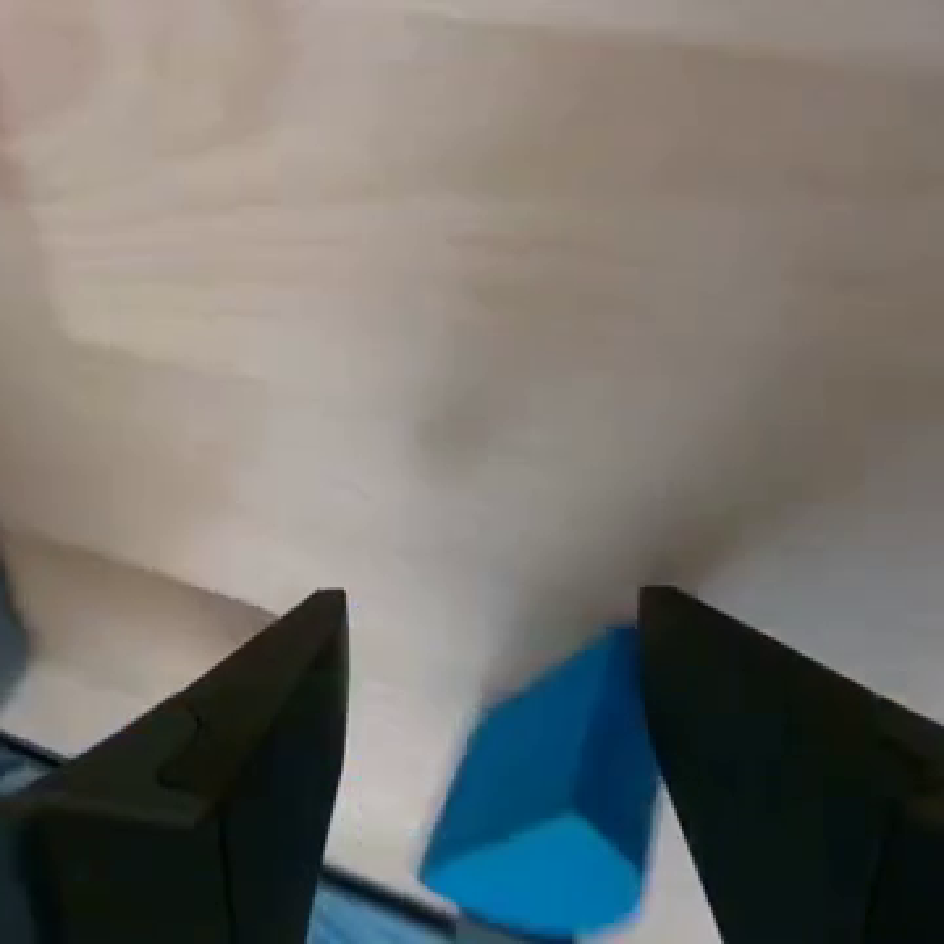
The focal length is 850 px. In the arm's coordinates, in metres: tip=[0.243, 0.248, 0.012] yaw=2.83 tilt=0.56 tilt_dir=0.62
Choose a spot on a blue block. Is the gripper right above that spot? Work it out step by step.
Blue block: pixel (549, 785)
Going straight down, the gripper lands at: (507, 569)
Offset right in the image: about 0.012 m
Offset up in the image: about -0.009 m
Image right, in the arm's axes = (cos(yaw), sin(yaw)) = (cos(2.83), sin(2.83)) = (-0.952, 0.307)
Image up, in the arm's axes = (-sin(yaw), cos(yaw)) = (-0.307, -0.952)
Move = offset right * image right + offset up * image up = 0.012 * (-0.952, 0.307) + (-0.009) * (-0.307, -0.952) = (-0.009, 0.012) m
Goal = tip + move = (0.243, 0.248) + (-0.009, 0.012) = (0.234, 0.260) m
Length of the move = sqrt((-0.009)^2 + 0.012^2) = 0.015 m
Lined up (within 0.02 m)? 0.015 < 0.02, so yes
